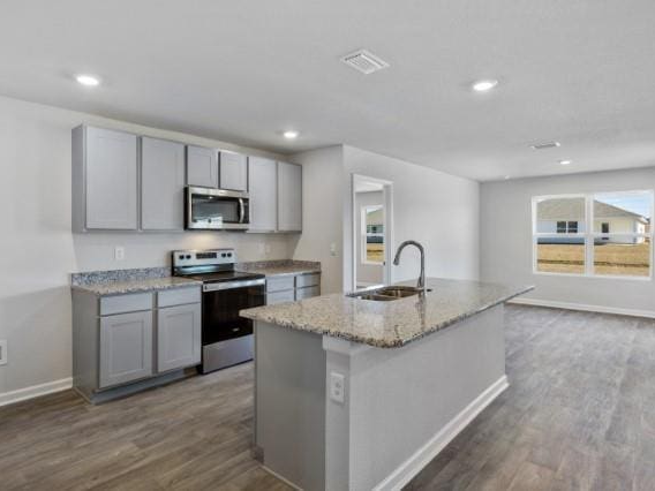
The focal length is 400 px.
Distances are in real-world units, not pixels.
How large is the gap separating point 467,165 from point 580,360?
3.11 m

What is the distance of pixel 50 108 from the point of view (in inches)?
129

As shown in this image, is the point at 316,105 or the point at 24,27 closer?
the point at 24,27

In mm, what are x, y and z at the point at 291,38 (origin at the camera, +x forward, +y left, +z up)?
(2169, 199, 1130)

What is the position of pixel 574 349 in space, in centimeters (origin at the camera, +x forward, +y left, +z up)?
(448, -280, -118)

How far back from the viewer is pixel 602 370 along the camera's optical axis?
12.5ft

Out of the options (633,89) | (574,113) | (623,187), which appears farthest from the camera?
(623,187)

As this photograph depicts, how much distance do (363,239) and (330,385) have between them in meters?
7.31

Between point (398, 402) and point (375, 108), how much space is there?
2.34 meters

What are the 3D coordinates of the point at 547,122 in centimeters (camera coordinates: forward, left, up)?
(373, -207, 116)

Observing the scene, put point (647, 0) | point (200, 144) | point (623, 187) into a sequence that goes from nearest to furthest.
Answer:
1. point (647, 0)
2. point (200, 144)
3. point (623, 187)

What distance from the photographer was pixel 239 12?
1.92 metres

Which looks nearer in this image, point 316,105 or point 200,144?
point 316,105

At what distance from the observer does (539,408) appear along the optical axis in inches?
118

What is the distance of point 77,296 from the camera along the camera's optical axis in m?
3.34

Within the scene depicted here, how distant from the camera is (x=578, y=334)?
202 inches

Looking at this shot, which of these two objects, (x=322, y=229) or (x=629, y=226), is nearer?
(x=322, y=229)

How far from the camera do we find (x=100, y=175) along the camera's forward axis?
330 centimetres

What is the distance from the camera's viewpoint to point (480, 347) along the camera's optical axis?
298 centimetres

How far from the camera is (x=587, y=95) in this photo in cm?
299

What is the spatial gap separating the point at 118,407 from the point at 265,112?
8.67ft

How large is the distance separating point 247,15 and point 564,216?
693cm

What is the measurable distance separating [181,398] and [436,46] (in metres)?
3.12
